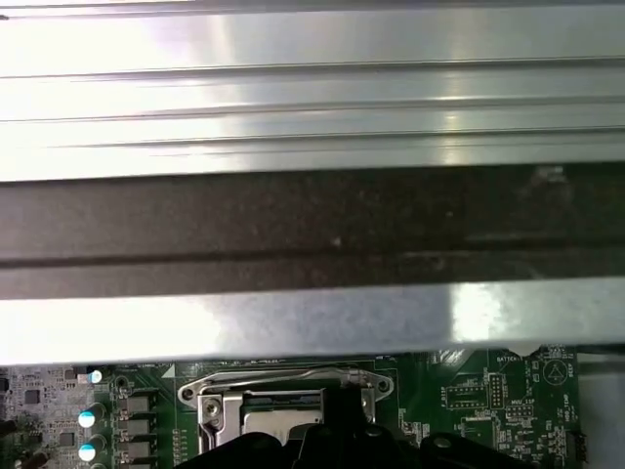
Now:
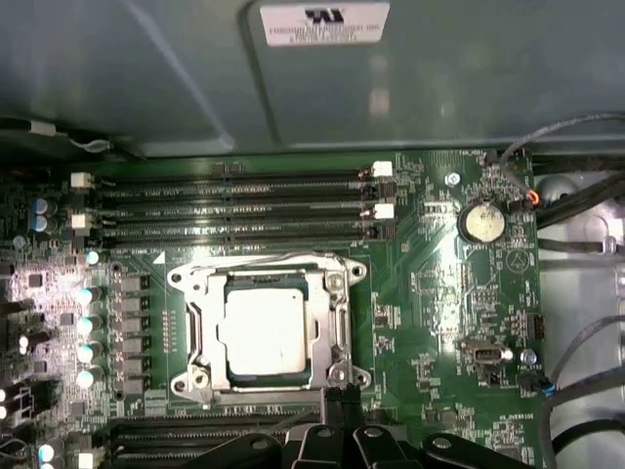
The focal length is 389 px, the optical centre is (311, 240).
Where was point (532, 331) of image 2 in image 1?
[572, 450]
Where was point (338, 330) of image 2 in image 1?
hidden
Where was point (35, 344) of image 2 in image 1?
[31, 467]
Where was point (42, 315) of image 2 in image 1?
[40, 434]
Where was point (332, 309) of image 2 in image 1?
hidden
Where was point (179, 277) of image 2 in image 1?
[190, 392]
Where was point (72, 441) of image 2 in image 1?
out of view
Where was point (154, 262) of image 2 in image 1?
[163, 376]
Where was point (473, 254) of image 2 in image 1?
[507, 366]
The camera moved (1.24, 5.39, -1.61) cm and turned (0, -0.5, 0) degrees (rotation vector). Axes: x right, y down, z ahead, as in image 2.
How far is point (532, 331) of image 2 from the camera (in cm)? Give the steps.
Same point in image 1: (572, 450)
Lens distortion: small
With the camera's turn undone = (572, 450) rotated by (0, 0.5, 0) degrees = (577, 451)
Parallax in y = 451 - 331 = 120 px
Pixels from centre = 451 - 240 = 211 px
Depth = (focal length × move down - pixels from centre × move ahead) / parallax = (389 × 5.39 - 211 × (-1.61)) / 120 = (2096.71 - (-339.71)) / 120 = 2436.42 / 120 = 20.3 cm
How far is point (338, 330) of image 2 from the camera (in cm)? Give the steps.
Same point in image 1: hidden, so can't triangulate
Estimated depth ≈ 19.4 cm
